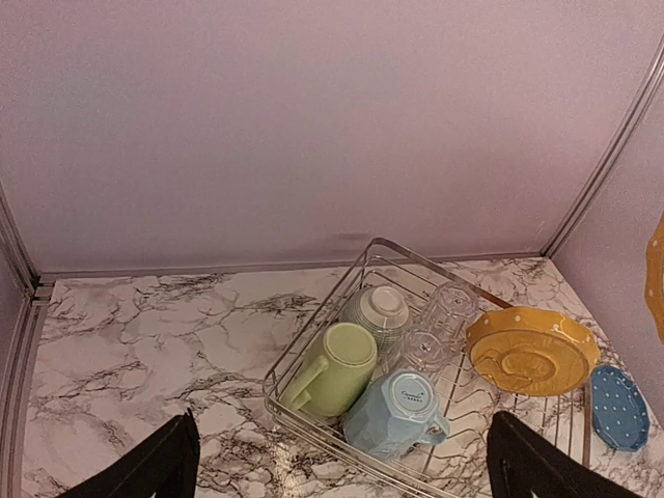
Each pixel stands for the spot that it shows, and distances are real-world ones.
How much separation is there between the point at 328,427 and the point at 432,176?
0.421 metres

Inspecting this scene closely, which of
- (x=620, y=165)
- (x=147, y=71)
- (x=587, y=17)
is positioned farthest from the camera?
(x=620, y=165)

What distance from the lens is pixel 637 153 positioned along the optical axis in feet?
1.933

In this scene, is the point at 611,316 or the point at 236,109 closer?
the point at 236,109

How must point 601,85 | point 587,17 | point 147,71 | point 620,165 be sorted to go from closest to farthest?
point 147,71, point 587,17, point 601,85, point 620,165

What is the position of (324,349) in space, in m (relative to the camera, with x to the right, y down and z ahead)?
(-0.014, 0.093, 0.342)

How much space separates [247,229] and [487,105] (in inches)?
16.99

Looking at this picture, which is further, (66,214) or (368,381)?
(66,214)

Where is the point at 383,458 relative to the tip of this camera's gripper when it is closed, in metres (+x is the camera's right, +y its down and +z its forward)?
(0.051, 0.181, 0.264)

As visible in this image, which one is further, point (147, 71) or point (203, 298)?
point (203, 298)

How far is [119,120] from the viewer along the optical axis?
0.355 meters

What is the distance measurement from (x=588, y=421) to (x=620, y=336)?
29.8cm

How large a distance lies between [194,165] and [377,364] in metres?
0.346

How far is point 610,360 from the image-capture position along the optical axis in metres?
0.602

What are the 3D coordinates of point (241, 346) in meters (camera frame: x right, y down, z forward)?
(-0.135, 0.125, 0.461)

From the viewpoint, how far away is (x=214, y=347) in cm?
44.8

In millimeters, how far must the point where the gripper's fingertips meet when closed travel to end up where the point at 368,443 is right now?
294

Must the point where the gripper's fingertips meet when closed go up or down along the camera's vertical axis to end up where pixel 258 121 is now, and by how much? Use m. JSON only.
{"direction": "up", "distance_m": 0.224}

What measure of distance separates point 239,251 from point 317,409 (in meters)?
0.293

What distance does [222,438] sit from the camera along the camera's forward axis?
0.361m

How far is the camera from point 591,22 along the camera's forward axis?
15.86 inches

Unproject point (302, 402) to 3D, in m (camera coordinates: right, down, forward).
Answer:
(-0.040, 0.161, 0.363)

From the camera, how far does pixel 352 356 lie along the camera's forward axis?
34.3 centimetres

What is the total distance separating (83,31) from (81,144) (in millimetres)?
148

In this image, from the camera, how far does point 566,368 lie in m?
0.368

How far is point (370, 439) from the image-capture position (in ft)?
1.107

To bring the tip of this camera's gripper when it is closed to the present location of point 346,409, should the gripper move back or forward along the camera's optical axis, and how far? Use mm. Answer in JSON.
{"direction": "forward", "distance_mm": 294}
